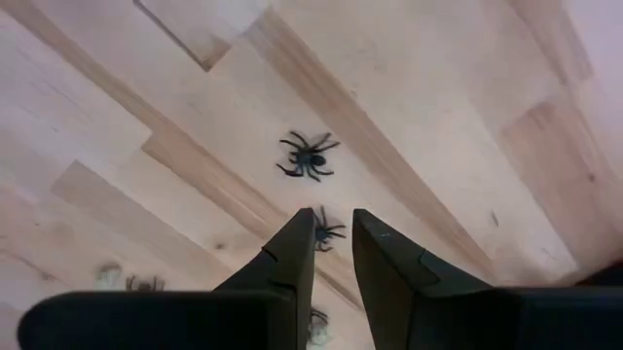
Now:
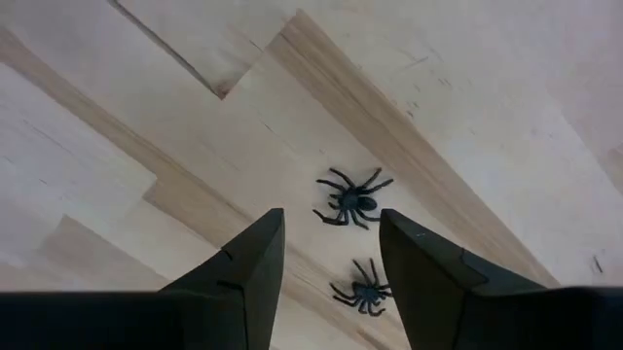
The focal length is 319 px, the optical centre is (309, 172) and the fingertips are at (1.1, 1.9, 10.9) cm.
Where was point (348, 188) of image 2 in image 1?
[303, 147]
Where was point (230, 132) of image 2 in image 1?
[213, 99]
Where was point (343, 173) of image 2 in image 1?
[300, 135]
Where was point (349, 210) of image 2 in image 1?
[305, 165]
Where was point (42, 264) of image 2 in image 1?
[54, 202]
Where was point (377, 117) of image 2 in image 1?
[328, 93]
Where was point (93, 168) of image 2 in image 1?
[100, 122]
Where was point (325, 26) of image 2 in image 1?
[289, 20]
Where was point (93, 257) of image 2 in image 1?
[98, 197]
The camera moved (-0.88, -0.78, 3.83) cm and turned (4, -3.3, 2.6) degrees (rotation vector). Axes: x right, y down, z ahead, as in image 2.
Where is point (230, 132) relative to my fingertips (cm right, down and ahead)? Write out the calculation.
Match in image 1: (213, 99)
Lens distortion: small
Corrected for the turn = (213, 99) rotated by (-4, 3.3, -2.6) degrees = (231, 127)
Parallax in y = 127 − 132 = -5 px, too small to triangulate
Estimated depth ≈ 12.4 cm
Right of the camera = (x − centre x) × depth / focal length = (230 − 309) × 12.4 / 319 = -3.1 cm
Down from the camera = (y − centre y) × depth / focal length = (132 − 172) × 12.4 / 319 = -1.6 cm
Offset = (right, down, depth) − fingertips = (-3.1, -1.6, 12.4) − (1.1, 1.9, 10.9) = (-4.2, -3.5, 1.5) cm
Between the fingers? no
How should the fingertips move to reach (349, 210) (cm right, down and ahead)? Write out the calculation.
Match in image 1: (305, 165)
Lens distortion: small
Corrected for the turn = (305, 165) rotated by (-4, 3.3, -2.6) degrees = (324, 187)
Parallax in x = 324 − 349 = -25 px
Pixels from centre = 324 − 309 = 15 px
Depth = (focal length × move right − pixels from centre × move ahead) / parallax = (319 × (-0.88) − 15 × 3.83) / (-25) = (-280.72 − 57.45) / (-25) = -338.17 / (-25) = 13.5 cm
Right of the camera = (x − centre x) × depth / focal length = (349 − 309) × 13.5 / 319 = 1.7 cm
Down from the camera = (y − centre y) × depth / focal length = (210 − 172) × 13.5 / 319 = 1.6 cm
Offset = (right, down, depth) − fingertips = (1.7, 1.6, 13.5) − (1.1, 1.9, 10.9) = (0.6, -0.3, 2.6) cm
Between the fingers? no
